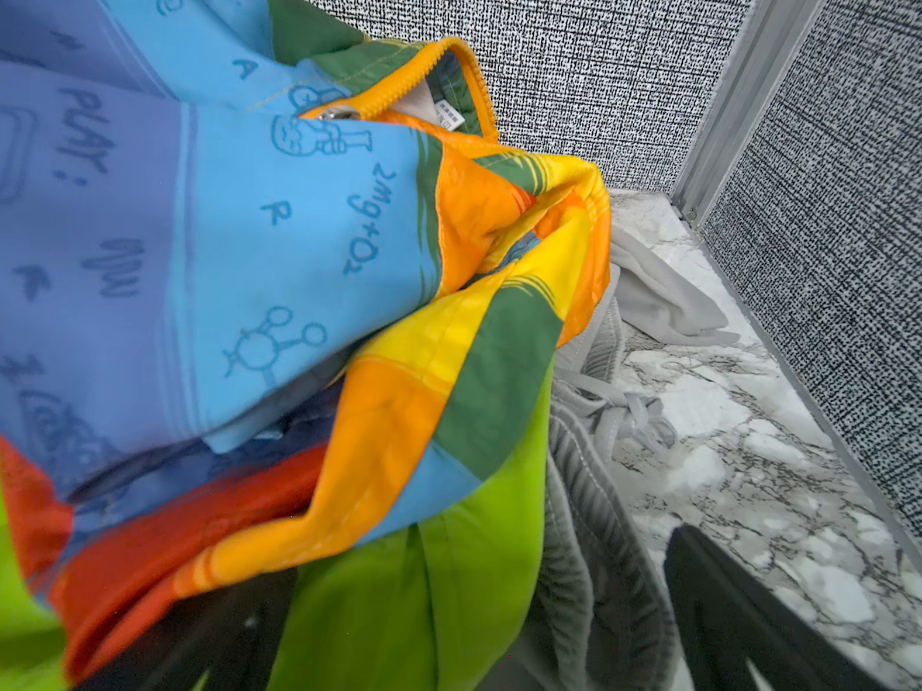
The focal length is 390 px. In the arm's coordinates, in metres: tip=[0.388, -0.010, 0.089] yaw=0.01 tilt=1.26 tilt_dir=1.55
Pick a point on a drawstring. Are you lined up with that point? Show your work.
Drawstring: pixel (636, 415)
Where the gripper would land if it went straight down: (473, 570)
Offset right in the image ~ 0.079 m
Offset up in the image ~ 0.072 m
Image right, in the arm's axes = (cos(yaw), sin(yaw)) = (cos(0.01), sin(0.01)) = (1.000, 0.010)
Image up, in the arm's axes = (-sin(yaw), cos(yaw)) = (-0.010, 1.000)
Move = offset right * image right + offset up * image up = 0.079 * (1.000, 0.010) + 0.072 * (-0.010, 1.000) = (0.078, 0.073) m
Target = tip + move = (0.388, -0.010) + (0.078, 0.073) = (0.466, 0.063) m
Length of the move = sqrt(0.078**2 + 0.073**2) = 0.107 m
Lined up (within 0.02 m)? 0.107 >= 0.02, so no
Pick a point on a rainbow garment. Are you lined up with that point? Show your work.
Rainbow garment: pixel (254, 244)
Where the gripper would land if it went straight down: (473, 570)
Offset right in the image ~ -0.054 m
Offset up in the image ~ 0.040 m
Image right, in the arm's axes = (cos(yaw), sin(yaw)) = (cos(0.01), sin(0.01)) = (1.000, 0.010)
Image up, in the arm's axes = (-sin(yaw), cos(yaw)) = (-0.010, 1.000)
Move = offset right * image right + offset up * image up = -0.054 * (1.000, 0.010) + 0.040 * (-0.010, 1.000) = (-0.054, 0.039) m
Target = tip + move = (0.388, -0.010) + (-0.054, 0.039) = (0.334, 0.029) m
Length of the move = sqrt((-0.054)**2 + 0.039**2) = 0.067 m
Lined up (within 0.02 m)? 0.067 >= 0.02, so no
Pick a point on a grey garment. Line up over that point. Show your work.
Grey garment: pixel (667, 300)
Where the gripper would land if it went straight down: (473, 570)
Offset right in the image ~ 0.136 m
Offset up in the image ~ 0.172 m
Image right, in the arm's axes = (cos(yaw), sin(yaw)) = (cos(0.01), sin(0.01)) = (1.000, 0.010)
Image up, in the arm's axes = (-sin(yaw), cos(yaw)) = (-0.010, 1.000)
Move = offset right * image right + offset up * image up = 0.136 * (1.000, 0.010) + 0.172 * (-0.010, 1.000) = (0.134, 0.173) m
Target = tip + move = (0.388, -0.010) + (0.134, 0.173) = (0.522, 0.163) m
Length of the move = sqrt(0.134**2 + 0.173**2) = 0.219 m
Lined up already (within 0.02 m)? 0.219 >= 0.02, so no
